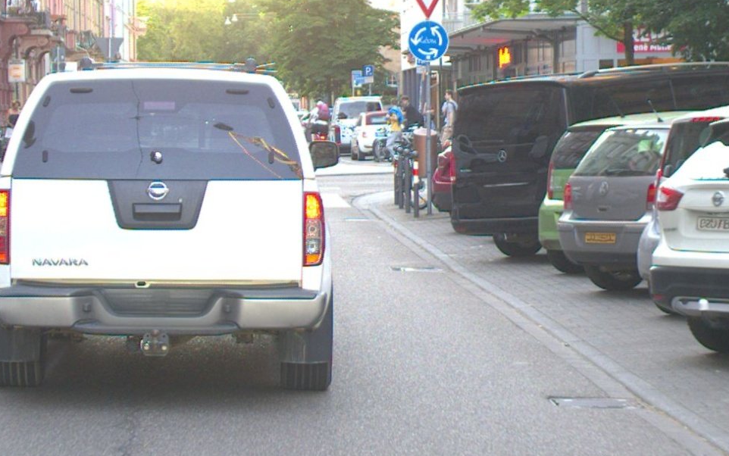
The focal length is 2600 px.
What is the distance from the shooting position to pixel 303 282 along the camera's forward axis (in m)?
13.1

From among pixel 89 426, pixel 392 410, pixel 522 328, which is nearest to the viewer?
pixel 89 426

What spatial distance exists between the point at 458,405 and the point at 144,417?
179 centimetres

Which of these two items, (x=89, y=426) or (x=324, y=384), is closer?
(x=89, y=426)

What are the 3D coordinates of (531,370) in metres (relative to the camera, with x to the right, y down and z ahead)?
(1.03, 0.87, 16.07)

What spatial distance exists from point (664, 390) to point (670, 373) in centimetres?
92

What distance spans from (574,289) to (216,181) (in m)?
9.88

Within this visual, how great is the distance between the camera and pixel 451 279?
24.7 metres

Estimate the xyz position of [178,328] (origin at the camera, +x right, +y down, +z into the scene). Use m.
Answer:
(-0.93, 0.50, 13.02)

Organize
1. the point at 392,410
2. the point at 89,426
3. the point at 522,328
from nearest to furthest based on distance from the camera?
the point at 89,426 → the point at 392,410 → the point at 522,328

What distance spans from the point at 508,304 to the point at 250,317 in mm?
8169

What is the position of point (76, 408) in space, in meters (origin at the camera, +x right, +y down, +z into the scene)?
(-1.50, 0.93, 13.58)

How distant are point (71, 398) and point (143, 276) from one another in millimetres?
1187

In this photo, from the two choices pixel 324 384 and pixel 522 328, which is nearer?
pixel 324 384

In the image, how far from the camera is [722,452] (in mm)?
12411

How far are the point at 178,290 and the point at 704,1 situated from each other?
78.7 feet

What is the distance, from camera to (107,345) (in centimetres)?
1396

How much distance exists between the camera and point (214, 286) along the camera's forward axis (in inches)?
513

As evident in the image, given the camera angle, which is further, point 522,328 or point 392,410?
point 522,328

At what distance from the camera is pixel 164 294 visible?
515 inches

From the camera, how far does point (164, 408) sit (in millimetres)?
13644

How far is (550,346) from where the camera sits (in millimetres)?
17486

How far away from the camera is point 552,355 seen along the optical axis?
16.9 meters
